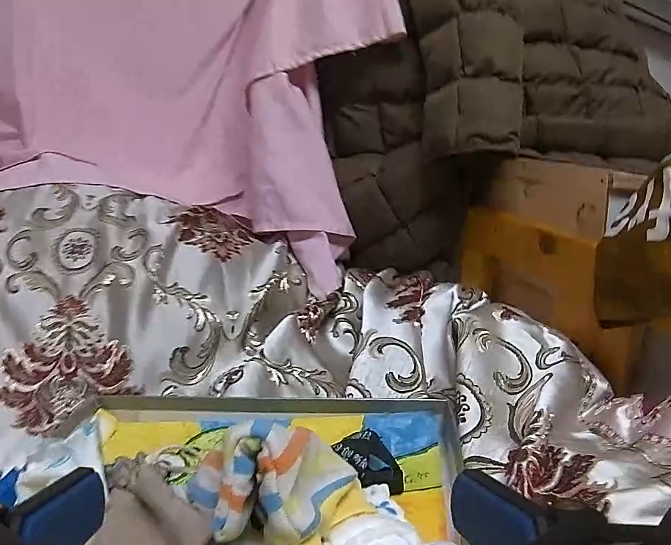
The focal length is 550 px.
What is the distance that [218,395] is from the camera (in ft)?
1.776

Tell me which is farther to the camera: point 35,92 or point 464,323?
point 35,92

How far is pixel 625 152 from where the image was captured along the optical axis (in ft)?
2.163

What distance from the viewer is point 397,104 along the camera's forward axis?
0.776 m

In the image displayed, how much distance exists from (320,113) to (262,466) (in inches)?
24.44

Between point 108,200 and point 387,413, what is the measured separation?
0.493 m

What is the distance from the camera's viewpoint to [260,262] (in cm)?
69.6

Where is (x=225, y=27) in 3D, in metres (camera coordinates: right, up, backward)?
(-0.205, 0.495, -0.995)

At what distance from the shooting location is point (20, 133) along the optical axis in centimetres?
87.4

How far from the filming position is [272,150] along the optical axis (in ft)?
2.504

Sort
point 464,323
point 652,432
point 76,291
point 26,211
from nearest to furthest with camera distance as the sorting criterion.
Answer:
1. point 652,432
2. point 464,323
3. point 76,291
4. point 26,211

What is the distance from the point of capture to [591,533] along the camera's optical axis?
77 mm

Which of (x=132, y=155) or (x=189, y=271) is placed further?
(x=132, y=155)

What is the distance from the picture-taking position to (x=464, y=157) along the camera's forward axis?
72.3 centimetres

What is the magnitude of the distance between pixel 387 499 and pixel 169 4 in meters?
0.982

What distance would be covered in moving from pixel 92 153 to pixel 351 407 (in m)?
0.725

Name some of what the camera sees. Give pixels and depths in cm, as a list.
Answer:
- tray (272, 408): 49.6 cm
- striped cloth (265, 482): 27.6 cm
- beige cloth (151, 540): 32.2 cm
- brown quilted jacket (478, 75): 61.6 cm

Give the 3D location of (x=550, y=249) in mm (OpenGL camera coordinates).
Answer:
(237, 30, -568)
